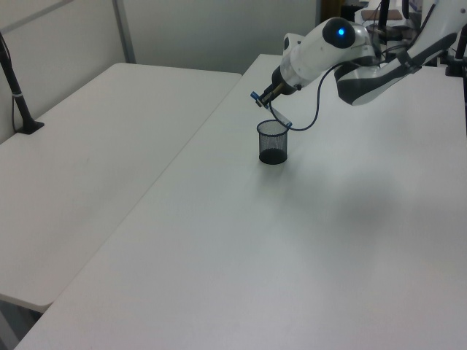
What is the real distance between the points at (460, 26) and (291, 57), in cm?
34.1
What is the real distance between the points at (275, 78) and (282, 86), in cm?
2.6
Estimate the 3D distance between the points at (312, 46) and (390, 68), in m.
0.170
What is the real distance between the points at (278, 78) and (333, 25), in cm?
20.3
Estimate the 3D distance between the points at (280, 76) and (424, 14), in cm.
33.2
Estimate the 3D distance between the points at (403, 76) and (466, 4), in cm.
17.5
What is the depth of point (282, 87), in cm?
107.7
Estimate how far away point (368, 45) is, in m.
0.973
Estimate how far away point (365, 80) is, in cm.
95.4
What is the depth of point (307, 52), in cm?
94.7
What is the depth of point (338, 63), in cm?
98.8
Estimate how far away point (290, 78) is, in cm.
102.8
